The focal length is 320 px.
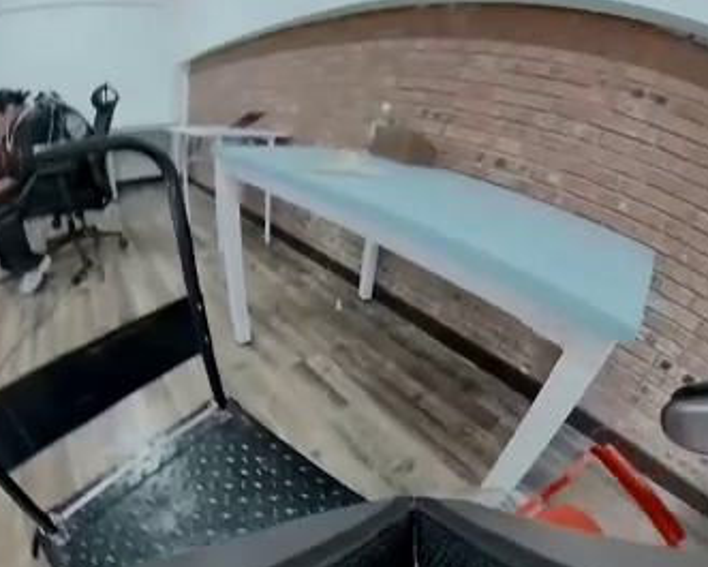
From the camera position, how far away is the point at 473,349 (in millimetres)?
1331

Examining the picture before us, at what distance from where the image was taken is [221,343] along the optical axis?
4.361 feet

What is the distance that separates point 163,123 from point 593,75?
4.41m

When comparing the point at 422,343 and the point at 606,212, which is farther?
the point at 422,343

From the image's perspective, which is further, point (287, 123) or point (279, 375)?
point (287, 123)

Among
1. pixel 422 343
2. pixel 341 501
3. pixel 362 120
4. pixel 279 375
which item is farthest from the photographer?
pixel 362 120

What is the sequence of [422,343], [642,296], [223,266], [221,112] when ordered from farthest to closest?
[221,112]
[223,266]
[422,343]
[642,296]

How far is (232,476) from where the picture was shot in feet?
2.11

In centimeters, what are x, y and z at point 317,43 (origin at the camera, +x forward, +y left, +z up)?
(173.9, 25.0, 140.1)

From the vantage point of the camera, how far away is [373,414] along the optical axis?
105.4 centimetres

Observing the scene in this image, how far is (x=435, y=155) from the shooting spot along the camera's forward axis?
118.6 centimetres

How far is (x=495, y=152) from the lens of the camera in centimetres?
110.9

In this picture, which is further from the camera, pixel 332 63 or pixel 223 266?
pixel 223 266

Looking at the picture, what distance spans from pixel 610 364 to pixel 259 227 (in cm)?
250.4

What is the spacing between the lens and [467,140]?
3.888 feet

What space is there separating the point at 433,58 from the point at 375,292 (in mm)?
1150

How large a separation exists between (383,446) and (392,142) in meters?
1.06

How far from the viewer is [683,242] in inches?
26.27

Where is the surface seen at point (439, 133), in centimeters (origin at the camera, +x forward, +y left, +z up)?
(127.4, -33.4, 63.0)

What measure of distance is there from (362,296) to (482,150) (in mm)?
949

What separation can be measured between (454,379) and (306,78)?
6.226 ft

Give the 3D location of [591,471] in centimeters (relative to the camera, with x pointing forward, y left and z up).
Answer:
(82.7, -83.8, -65.8)

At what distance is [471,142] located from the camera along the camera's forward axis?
3.853 feet
